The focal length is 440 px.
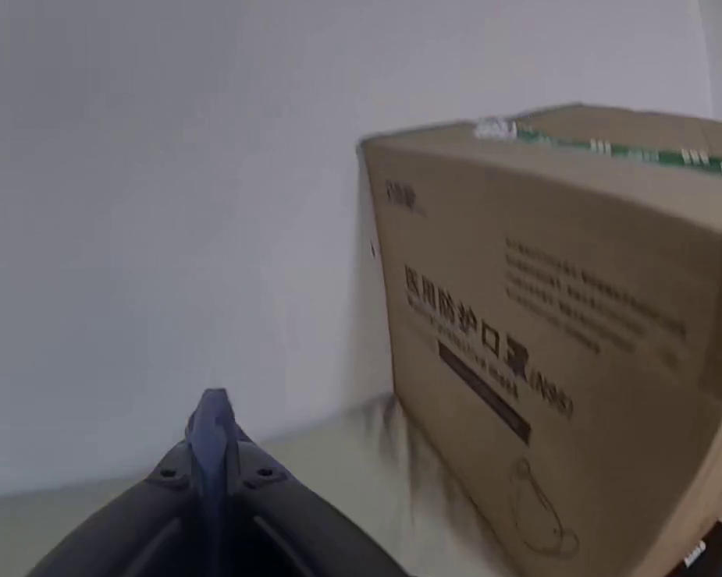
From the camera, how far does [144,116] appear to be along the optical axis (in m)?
0.563

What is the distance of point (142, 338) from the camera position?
673 millimetres

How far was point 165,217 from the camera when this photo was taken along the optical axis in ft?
2.059

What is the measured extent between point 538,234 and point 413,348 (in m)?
0.405

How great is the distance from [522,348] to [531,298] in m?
0.065

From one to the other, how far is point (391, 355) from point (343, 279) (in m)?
0.206

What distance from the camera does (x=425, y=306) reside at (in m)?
0.694

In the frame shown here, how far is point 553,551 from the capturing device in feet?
1.526

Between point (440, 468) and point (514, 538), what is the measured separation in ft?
0.661

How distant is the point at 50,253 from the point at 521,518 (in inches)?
30.98

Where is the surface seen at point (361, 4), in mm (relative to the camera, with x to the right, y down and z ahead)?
(33, -461, 643)

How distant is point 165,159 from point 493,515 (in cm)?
72.3

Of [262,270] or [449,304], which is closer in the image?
[449,304]

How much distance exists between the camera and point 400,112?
73.4 cm

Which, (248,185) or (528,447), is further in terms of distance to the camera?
(248,185)

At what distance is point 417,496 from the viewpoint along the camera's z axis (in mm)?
676

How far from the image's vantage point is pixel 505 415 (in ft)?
1.781

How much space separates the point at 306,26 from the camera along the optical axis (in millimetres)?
619

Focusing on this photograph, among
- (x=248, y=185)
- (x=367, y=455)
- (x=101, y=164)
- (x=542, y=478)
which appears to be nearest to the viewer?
(x=542, y=478)

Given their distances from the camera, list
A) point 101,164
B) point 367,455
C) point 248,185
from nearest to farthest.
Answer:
1. point 101,164
2. point 248,185
3. point 367,455

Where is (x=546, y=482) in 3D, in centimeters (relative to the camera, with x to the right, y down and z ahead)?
(23.0, 21.8, 47.4)

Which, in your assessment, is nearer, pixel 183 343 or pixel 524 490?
pixel 524 490

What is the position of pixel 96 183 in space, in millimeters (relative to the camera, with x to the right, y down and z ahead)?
(-387, -160, 563)
